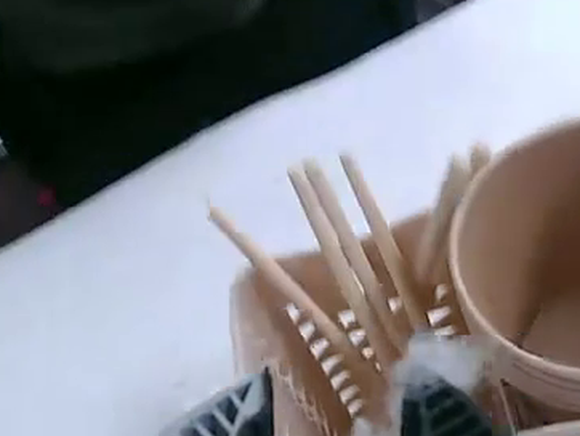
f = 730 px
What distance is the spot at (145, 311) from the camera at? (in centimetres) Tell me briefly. Maybe 38.4 cm.
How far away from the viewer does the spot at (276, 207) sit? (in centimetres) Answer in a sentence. I'd estimate 39.9 cm.
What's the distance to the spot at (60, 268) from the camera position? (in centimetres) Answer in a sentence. I'd estimate 40.6 cm.
